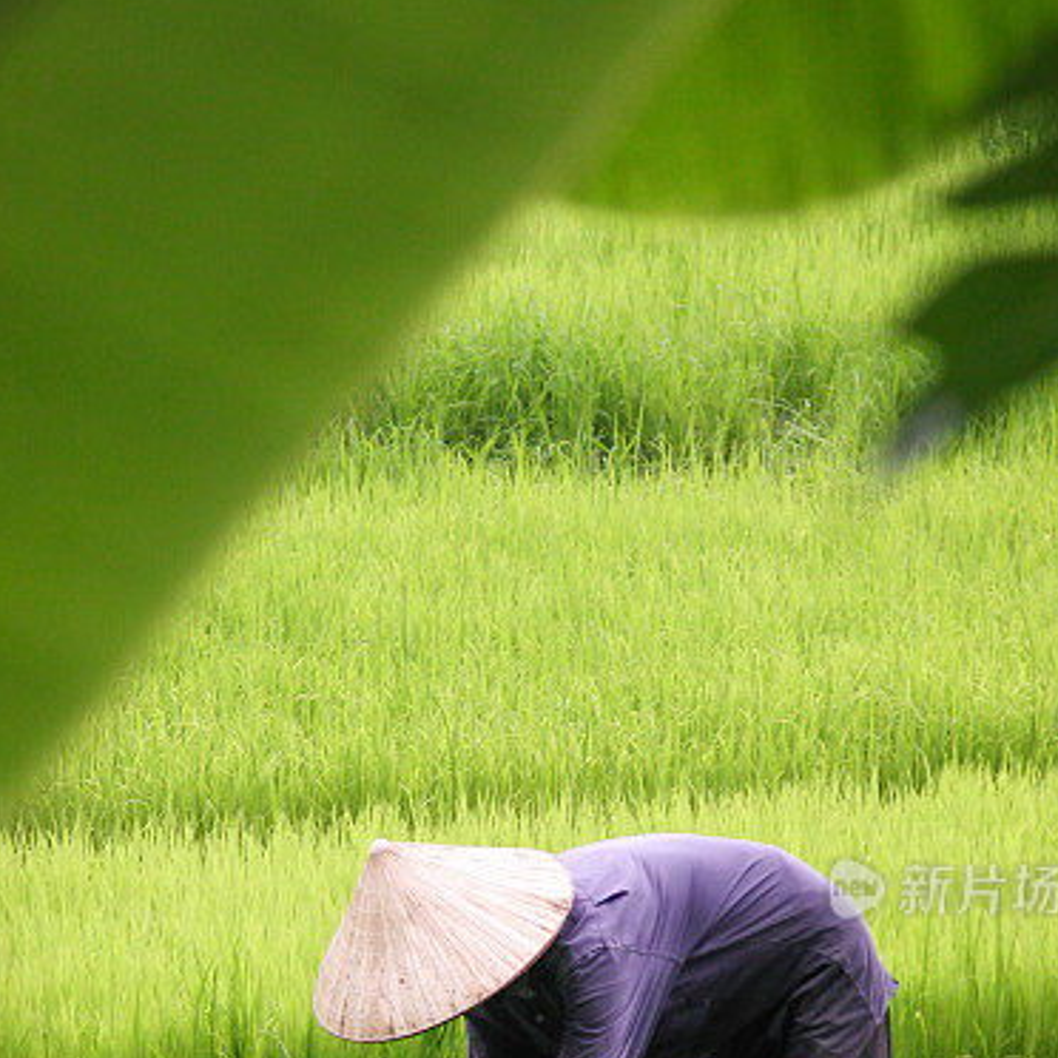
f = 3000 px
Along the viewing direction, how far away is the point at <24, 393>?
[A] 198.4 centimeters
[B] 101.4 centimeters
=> A
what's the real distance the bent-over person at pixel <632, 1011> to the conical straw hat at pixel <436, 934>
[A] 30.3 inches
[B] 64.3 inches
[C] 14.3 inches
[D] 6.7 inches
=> C
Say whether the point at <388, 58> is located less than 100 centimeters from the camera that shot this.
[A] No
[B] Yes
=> A
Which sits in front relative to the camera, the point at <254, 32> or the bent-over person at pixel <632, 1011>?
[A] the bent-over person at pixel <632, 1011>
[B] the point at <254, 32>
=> B
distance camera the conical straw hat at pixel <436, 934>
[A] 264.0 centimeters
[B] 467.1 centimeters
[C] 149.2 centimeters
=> B
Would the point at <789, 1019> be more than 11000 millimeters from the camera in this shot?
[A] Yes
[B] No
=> B
